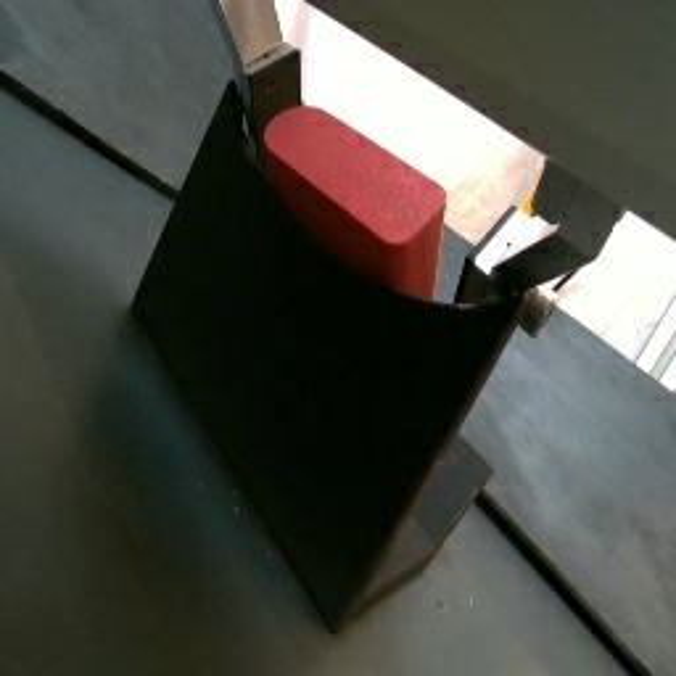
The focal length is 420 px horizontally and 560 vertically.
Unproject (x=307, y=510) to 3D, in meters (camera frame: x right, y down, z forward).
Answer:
(-0.006, 0.034, 0.110)

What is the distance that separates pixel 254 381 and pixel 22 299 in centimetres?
6.7

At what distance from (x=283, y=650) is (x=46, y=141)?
27.1 cm

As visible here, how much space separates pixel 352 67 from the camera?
2.197 feet

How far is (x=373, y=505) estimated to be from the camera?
3.99 inches

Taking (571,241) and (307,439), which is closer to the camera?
(571,241)

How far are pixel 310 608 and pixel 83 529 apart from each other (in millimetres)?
54

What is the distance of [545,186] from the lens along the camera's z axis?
0.081m

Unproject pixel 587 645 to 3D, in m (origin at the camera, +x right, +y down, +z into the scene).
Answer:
(0.142, 0.126, 0.226)

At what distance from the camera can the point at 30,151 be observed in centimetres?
21.6

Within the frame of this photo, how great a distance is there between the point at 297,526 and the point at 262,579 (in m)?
0.015

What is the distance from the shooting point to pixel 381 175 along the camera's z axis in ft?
0.386

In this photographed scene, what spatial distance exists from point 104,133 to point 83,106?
0.019 metres

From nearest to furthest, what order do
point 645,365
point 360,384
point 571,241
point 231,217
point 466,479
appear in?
1. point 571,241
2. point 360,384
3. point 231,217
4. point 466,479
5. point 645,365

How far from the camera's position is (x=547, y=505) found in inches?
11.49

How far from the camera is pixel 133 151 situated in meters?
0.343

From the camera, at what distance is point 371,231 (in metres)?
0.108

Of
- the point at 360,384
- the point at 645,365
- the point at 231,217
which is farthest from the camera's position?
the point at 645,365

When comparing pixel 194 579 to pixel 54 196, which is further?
pixel 54 196

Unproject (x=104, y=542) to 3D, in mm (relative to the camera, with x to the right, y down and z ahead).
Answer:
(-42, 28, 77)

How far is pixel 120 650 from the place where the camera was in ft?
0.212

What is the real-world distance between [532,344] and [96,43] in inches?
16.33

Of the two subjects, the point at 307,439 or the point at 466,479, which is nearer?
the point at 307,439
